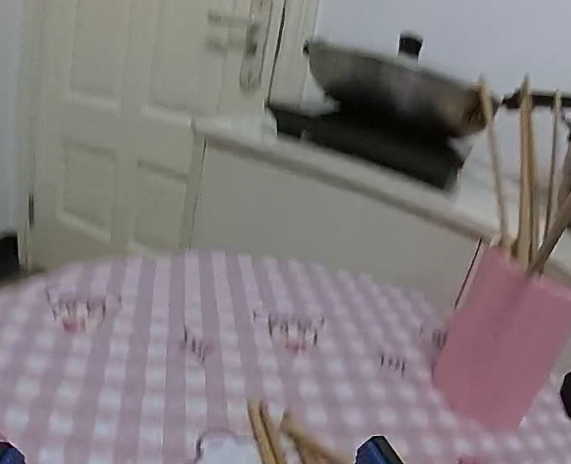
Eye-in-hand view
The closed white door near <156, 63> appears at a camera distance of 122.5 centimetres.
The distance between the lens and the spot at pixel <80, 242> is 151.4 centimetres.
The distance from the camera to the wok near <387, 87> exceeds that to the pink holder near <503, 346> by 37.0 centimetres.
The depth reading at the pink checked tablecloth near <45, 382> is 24.2 centimetres.
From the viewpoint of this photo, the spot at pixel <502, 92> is 91.7 centimetres away.
